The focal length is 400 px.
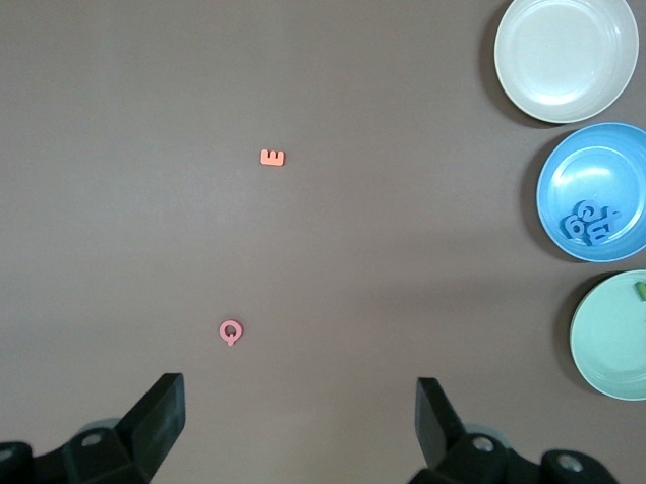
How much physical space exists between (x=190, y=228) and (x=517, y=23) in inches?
21.84

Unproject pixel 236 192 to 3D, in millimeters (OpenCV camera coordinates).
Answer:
(-127, -72, 582)

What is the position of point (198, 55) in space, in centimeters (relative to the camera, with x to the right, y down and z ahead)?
(-17.8, -26.8, 56.7)

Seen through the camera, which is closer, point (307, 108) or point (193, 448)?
point (307, 108)

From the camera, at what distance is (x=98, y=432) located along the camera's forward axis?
108mm

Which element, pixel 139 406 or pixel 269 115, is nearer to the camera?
pixel 139 406

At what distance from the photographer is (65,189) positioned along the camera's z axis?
0.582m

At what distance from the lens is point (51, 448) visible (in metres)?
0.614

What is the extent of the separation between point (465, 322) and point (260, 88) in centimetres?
46.2

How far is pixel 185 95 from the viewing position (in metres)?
0.571

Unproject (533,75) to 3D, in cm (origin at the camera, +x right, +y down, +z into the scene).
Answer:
(30.4, -24.0, 56.5)

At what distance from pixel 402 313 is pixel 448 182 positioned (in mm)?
207

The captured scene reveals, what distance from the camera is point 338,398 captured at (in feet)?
1.992

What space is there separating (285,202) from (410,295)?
0.765 ft

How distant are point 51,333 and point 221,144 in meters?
0.389

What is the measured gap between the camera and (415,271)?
591 millimetres

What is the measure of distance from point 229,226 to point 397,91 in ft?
1.032

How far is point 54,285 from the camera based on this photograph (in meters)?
0.594

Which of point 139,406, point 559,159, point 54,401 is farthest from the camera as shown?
point 54,401

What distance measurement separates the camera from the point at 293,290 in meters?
0.593

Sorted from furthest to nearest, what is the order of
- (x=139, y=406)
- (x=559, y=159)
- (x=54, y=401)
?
(x=54, y=401)
(x=559, y=159)
(x=139, y=406)

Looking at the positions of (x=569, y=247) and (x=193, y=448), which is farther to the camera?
(x=193, y=448)

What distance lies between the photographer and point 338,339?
599 millimetres
